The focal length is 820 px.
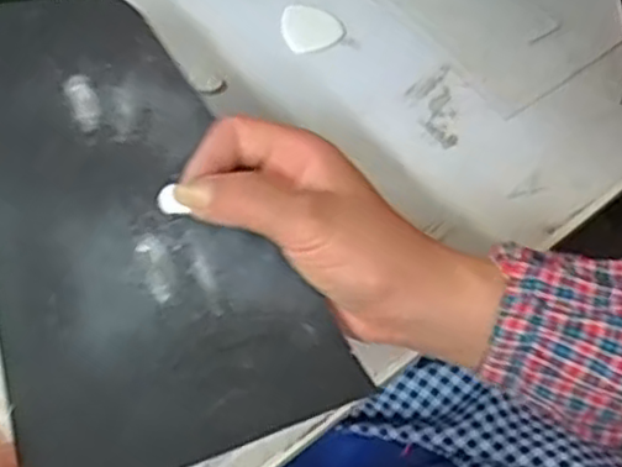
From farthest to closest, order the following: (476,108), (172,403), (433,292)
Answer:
(476,108) > (433,292) > (172,403)

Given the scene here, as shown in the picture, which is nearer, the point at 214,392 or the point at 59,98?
the point at 214,392

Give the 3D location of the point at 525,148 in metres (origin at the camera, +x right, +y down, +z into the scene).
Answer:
(0.136, -0.054, 0.523)

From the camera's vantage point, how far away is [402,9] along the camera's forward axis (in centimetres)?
57.2

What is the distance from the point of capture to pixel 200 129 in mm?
381

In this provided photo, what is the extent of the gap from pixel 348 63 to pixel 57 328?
30.4cm

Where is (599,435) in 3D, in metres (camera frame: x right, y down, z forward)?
(0.130, 0.091, 0.372)

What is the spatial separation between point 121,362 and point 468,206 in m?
0.262

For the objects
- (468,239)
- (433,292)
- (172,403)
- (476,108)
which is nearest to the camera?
(172,403)

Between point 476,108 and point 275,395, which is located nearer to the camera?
point 275,395

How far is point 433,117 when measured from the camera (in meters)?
0.526

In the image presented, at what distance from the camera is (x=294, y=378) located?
1.079ft

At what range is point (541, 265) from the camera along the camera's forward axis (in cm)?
35.9

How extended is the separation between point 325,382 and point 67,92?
17.8 centimetres

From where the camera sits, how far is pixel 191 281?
0.338 metres

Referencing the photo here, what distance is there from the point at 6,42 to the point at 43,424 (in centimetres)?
18.5

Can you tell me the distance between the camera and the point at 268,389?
32.1 centimetres

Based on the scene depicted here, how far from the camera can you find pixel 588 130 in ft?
1.759

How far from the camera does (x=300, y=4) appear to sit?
570mm

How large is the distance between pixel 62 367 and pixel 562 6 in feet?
1.507

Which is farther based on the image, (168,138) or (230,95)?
(230,95)

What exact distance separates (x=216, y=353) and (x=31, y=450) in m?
0.078

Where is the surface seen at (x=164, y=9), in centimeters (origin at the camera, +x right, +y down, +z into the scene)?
(-10.0, -15.3, 55.7)
